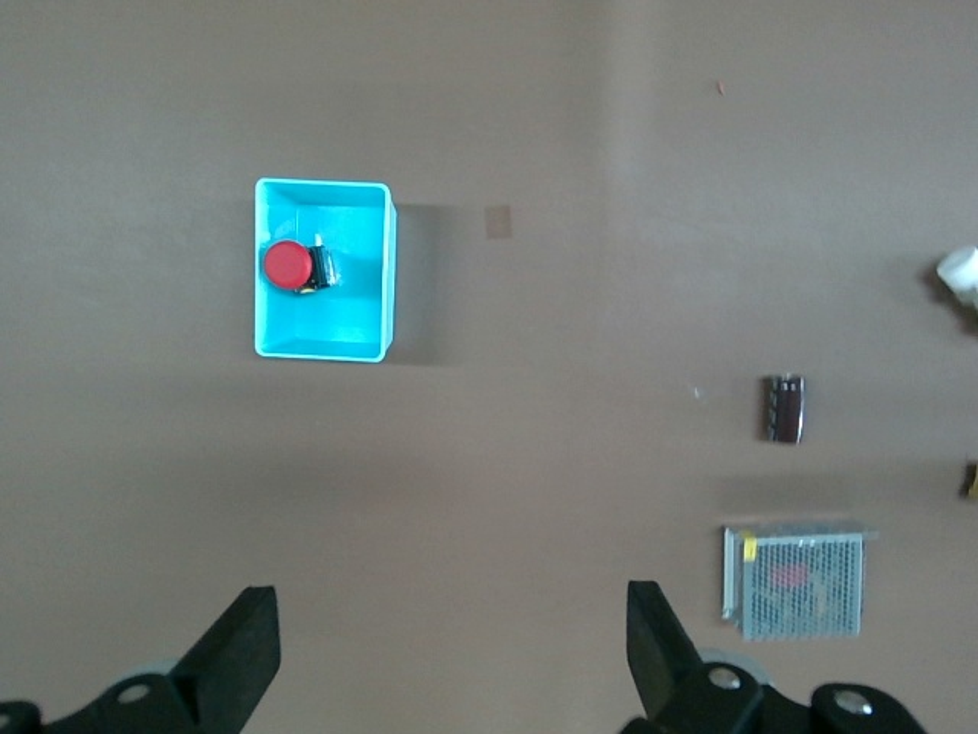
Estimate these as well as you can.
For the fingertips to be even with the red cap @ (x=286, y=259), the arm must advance thirty-two centimetres.
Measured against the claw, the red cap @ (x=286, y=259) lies left.
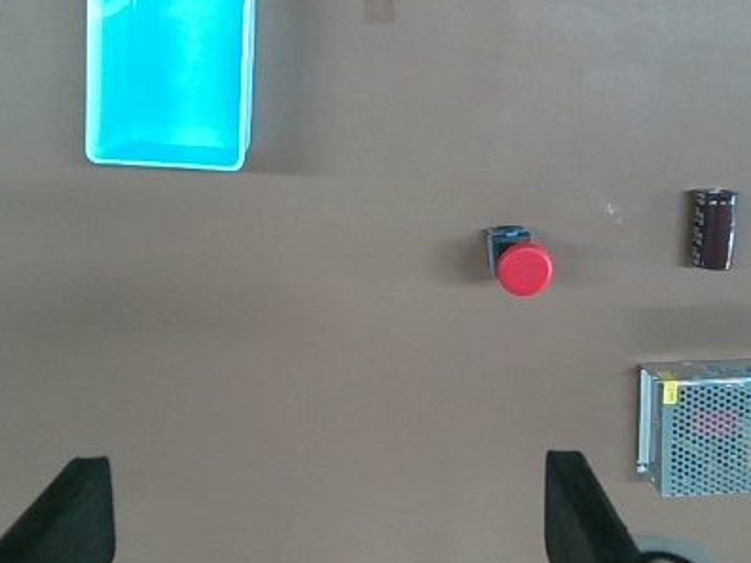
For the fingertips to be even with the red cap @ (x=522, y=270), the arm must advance thirty-five centimetres.
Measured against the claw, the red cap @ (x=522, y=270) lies right.
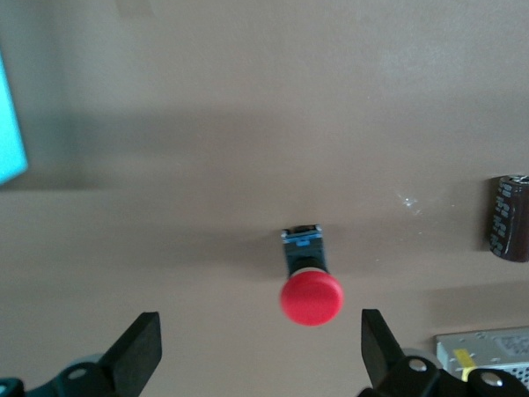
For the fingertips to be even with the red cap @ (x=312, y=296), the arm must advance four centimetres.
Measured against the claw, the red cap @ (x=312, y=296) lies right.
